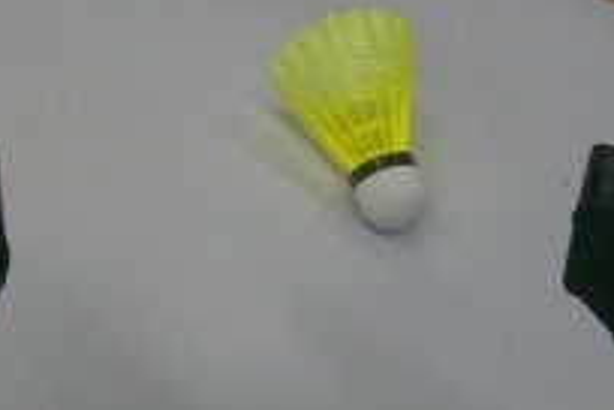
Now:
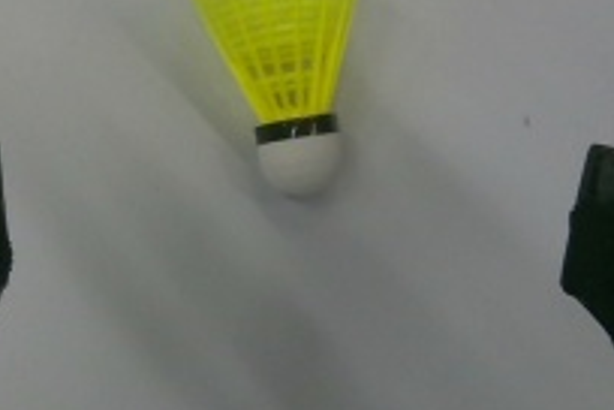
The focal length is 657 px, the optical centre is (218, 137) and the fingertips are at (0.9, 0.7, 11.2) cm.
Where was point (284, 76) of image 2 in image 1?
[370, 125]
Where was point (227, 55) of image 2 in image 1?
[319, 124]
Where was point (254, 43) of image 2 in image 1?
[343, 102]
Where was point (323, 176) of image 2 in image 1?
[407, 208]
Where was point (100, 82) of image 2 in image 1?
[211, 167]
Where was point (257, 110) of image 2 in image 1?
[348, 160]
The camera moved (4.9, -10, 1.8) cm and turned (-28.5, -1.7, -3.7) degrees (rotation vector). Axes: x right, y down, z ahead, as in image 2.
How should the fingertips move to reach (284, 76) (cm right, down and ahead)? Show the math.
Match in image 1: (370, 125)
Lens distortion: small
With the camera's turn undone = (370, 125) rotated by (28.5, 1.7, 3.7) degrees = (427, -224)
Shift in y = -224 − 76 = -300 px
Pixels from centre = -224 − 137 = -361 px
Depth = (focal length × move down − pixels from centre × move ahead) ÷ shift = (657 × (-10) − (-361) × 1.8) ÷ (-300) = (-6570 − (-649.8)) ÷ (-300) = -5920.2 ÷ (-300) = 19.7 cm
Right of the camera = (x − centre x) × depth ÷ focal length = (284 − 218) × 19.7 ÷ 657 = 2.0 cm
Down from the camera = (y − centre y) × depth ÷ focal length = (76 − 137) × 19.7 ÷ 657 = -1.8 cm
From the fingertips = (right, down, depth) − fingertips = (2.0, -1.8, 19.7) − (0.9, 0.7, 11.2) = (1.1, -2.5, 8.5) cm
If I closed now, would that point be between the fingertips? no
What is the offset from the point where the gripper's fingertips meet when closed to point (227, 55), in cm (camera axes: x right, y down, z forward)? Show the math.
Match in image 1: (319, 124)
Lens distortion: small
With the camera's turn undone = (319, 124) rotated by (28.5, 1.7, 3.7) degrees = (368, -229)
Shift in y = -229 − 55 = -284 px
Pixels from centre = -229 − 137 = -366 px
Depth = (focal length × move down − pixels from centre × move ahead) ÷ shift = (657 × (-10) − (-366) × 1.8) ÷ (-284) = (-6570 − (-658.8)) ÷ (-284) = -5911.2 ÷ (-284) = 20.8 cm
Right of the camera = (x − centre x) × depth ÷ focal length = (227 − 218) × 20.8 ÷ 657 = 0.3 cm
Down from the camera = (y − centre y) × depth ÷ focal length = (55 − 137) × 20.8 ÷ 657 = -2.6 cm
From the fingertips = (right, down, depth) − fingertips = (0.3, -2.6, 20.8) − (0.9, 0.7, 11.2) = (-0.6, -3.3, 9.6) cm
If I closed now, would that point be between the fingertips? no
